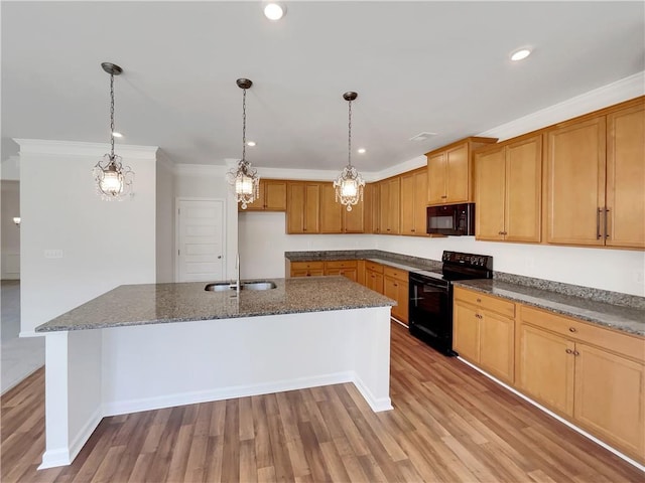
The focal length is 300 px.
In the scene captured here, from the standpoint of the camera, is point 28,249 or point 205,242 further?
point 205,242

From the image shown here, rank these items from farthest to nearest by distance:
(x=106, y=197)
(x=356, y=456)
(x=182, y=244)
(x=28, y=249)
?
1. (x=182, y=244)
2. (x=28, y=249)
3. (x=106, y=197)
4. (x=356, y=456)

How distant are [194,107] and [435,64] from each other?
2144mm

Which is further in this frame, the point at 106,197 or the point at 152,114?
the point at 152,114

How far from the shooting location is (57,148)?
397 centimetres

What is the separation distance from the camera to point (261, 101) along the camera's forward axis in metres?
2.67

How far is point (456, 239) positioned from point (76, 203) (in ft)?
17.3

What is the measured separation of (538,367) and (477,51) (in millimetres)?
2453

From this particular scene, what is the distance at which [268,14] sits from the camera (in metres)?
1.56

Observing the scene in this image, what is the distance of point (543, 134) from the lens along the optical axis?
8.64ft

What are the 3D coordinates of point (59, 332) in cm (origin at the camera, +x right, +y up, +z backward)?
(-165, -57, -186)

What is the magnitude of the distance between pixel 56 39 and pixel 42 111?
1585 mm

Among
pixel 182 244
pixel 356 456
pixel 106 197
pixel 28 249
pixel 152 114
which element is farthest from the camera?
pixel 182 244

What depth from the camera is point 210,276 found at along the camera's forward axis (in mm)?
5477

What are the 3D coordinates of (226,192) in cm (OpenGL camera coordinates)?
(-176, 90, -543)

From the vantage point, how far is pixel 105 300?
230 cm

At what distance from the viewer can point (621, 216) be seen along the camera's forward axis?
82.7 inches

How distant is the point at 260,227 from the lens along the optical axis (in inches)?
230

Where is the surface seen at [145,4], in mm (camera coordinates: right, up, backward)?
(-907, 1217, -1520)

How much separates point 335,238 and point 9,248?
9476 millimetres

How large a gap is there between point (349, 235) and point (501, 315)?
3.73 meters

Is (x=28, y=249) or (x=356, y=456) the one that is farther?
(x=28, y=249)

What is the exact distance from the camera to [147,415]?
7.84 feet
